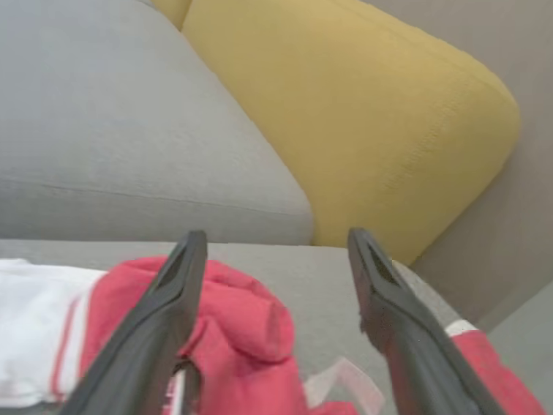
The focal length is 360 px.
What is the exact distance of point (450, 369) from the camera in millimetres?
63

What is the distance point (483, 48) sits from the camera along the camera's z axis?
813 mm

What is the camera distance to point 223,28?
1086 millimetres

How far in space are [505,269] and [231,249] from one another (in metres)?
0.617

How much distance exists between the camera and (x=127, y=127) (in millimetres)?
475

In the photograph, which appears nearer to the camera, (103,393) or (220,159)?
(103,393)

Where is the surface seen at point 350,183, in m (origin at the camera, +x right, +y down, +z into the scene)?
(0.134, -0.044, 0.653)

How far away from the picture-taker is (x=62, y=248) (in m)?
0.286

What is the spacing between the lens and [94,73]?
21.35 inches

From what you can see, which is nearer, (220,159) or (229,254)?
(229,254)

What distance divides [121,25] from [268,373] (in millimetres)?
877

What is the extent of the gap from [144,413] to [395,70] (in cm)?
66.4

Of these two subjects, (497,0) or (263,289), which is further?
(497,0)

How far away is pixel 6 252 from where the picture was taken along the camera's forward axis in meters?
0.257

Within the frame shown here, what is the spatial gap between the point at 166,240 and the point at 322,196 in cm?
33.5

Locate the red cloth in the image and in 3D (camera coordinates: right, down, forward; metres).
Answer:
[246, 342], at (-0.016, 0.070, 0.186)

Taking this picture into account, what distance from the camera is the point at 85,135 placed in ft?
1.388

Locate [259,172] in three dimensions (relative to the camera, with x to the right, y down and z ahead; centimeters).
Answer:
(-2.9, -5.9, 59.9)
